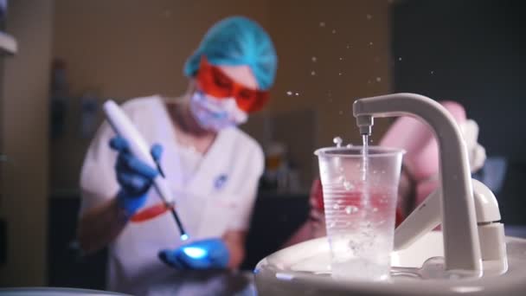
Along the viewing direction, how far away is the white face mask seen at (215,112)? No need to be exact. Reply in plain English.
Seen from the camera, the white face mask seen at (215,112) lies at a depth of 166 centimetres.

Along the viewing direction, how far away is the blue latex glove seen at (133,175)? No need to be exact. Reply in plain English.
Seen from the camera, the blue latex glove seen at (133,175) lies at a depth of 161 centimetres.

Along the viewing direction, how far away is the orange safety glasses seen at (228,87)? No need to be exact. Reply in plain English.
Seen from the camera, the orange safety glasses seen at (228,87) lies at a depth of 166 centimetres.

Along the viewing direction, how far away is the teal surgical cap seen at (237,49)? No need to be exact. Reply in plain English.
Seen from the camera, the teal surgical cap seen at (237,49) lies at a depth of 166 centimetres.

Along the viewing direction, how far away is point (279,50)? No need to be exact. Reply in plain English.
Seen from the camera, point (279,50) lies at a depth of 168 centimetres.

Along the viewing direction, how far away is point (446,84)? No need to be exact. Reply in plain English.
Seen from the camera, point (446,84) lies at a depth of 153 centimetres.

